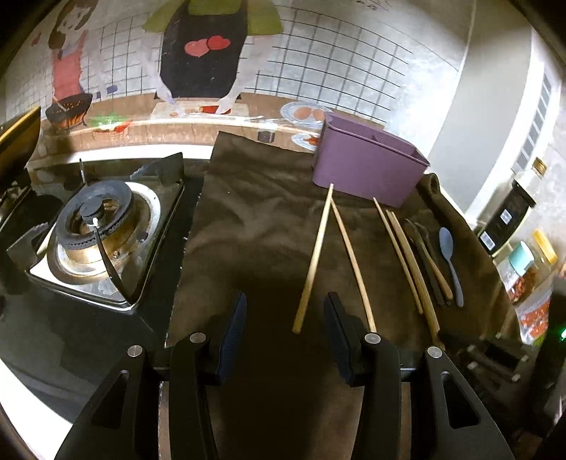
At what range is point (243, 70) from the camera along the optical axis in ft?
1.00

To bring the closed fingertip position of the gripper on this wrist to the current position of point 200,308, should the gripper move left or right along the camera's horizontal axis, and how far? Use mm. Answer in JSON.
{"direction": "left", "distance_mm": 70}

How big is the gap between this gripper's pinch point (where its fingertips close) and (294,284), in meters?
0.08

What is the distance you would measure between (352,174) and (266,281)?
0.730 feet

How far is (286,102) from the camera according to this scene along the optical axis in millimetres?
358

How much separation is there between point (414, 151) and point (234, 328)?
41.4cm

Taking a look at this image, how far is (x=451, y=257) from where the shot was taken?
29.6cm

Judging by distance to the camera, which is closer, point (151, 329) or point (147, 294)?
point (151, 329)

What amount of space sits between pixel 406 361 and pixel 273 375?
11.3cm

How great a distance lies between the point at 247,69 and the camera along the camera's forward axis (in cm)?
30.4

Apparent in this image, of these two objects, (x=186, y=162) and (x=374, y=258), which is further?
(x=186, y=162)

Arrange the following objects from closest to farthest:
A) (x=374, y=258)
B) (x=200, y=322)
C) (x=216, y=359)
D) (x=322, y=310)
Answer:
1. (x=216, y=359)
2. (x=200, y=322)
3. (x=322, y=310)
4. (x=374, y=258)

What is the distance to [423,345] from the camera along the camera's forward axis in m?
0.18

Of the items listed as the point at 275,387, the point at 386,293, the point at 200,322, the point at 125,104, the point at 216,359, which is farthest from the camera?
the point at 125,104

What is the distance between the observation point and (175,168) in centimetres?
25.7

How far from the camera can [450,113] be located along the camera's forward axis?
1.087 ft

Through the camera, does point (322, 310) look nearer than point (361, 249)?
Yes

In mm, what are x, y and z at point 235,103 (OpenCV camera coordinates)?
(-93, -259, 353)

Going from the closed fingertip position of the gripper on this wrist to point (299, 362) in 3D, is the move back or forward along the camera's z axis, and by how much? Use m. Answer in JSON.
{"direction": "forward", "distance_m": 0.026}

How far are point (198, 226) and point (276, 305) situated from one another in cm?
12.0

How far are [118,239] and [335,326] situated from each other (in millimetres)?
226

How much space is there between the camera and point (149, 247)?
0.632ft

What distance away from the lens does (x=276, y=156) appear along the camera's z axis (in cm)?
37.6

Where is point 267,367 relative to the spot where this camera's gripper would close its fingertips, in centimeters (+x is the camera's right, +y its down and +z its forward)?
(-1.2, 6.5, 1.7)

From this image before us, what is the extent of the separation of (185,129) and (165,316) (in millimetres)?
368

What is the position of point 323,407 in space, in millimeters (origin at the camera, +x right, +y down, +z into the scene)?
(31, 132, 131)

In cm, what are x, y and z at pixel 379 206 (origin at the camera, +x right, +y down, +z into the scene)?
(15.8, -5.3, 33.1)
